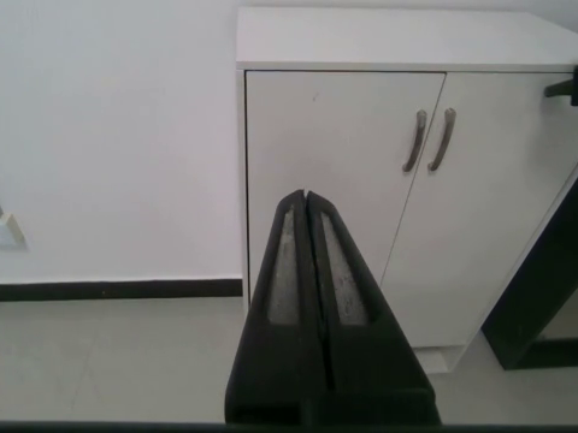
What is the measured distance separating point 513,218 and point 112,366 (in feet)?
2.88

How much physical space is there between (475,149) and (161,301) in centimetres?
81.6

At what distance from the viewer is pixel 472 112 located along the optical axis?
1.609ft

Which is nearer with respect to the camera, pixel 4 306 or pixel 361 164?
pixel 361 164

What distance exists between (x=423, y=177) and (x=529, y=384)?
28.24 inches

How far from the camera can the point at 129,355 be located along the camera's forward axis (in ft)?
2.99

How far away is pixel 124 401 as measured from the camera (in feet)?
2.76

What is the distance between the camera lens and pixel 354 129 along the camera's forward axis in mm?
483

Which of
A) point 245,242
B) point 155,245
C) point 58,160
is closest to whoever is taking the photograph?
point 245,242

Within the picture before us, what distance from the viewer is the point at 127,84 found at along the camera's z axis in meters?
0.67

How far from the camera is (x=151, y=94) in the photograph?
68.8 cm

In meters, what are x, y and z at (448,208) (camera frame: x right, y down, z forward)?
(0.234, -0.011, 0.589)

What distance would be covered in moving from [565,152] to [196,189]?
0.63m

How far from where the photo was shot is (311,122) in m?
0.47

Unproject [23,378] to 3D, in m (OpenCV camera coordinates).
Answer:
(-0.608, 0.370, 0.860)

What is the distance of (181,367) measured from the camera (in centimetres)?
90.0

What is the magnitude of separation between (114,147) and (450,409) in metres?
0.91

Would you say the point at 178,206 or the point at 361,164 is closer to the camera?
the point at 361,164

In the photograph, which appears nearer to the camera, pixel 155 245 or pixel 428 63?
pixel 428 63

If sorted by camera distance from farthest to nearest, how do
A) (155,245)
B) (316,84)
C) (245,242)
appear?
(155,245) → (245,242) → (316,84)

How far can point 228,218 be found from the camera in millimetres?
882

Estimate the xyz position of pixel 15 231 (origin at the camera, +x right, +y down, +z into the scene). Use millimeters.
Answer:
(-605, 33, 835)

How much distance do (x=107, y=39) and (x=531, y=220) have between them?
2.405 feet
